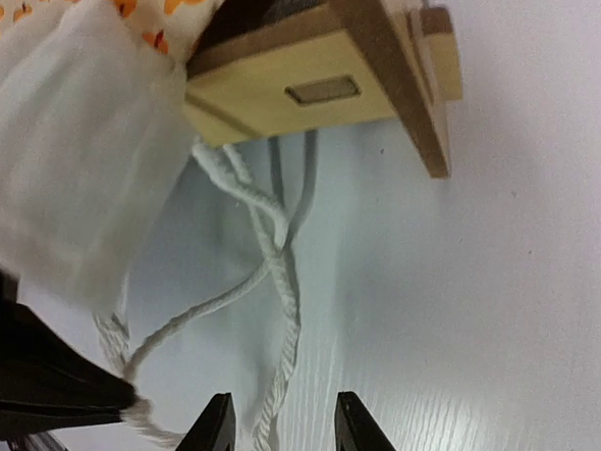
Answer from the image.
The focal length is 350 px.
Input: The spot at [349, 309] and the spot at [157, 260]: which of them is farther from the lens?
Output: The spot at [157, 260]
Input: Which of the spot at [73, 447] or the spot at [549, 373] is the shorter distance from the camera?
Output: The spot at [549, 373]
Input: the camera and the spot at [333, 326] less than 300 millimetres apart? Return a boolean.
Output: True
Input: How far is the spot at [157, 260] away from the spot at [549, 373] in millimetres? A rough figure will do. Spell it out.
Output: Two hundred forty-seven millimetres
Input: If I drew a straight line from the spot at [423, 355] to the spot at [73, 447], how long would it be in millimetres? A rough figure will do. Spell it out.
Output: Three hundred ninety-five millimetres
